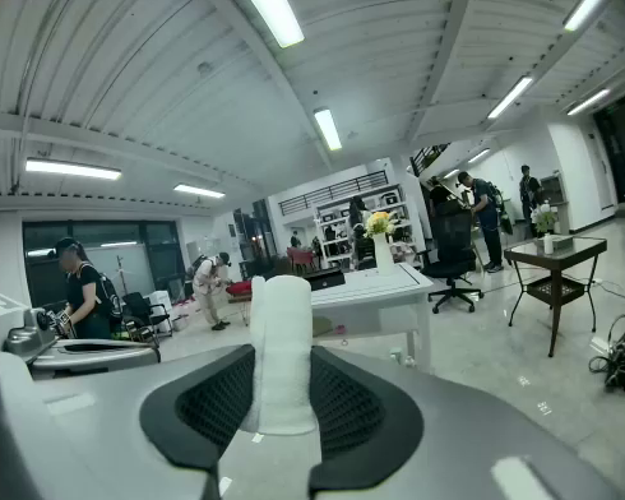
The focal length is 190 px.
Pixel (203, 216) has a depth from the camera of 4.9 metres.
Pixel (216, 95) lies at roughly 1.6 metres from the camera.
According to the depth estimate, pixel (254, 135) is 2.7 metres from the camera.
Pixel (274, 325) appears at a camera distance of 0.1 metres.
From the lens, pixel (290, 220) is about 5.7 metres away.
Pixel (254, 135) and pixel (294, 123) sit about 0.6 metres from each other.
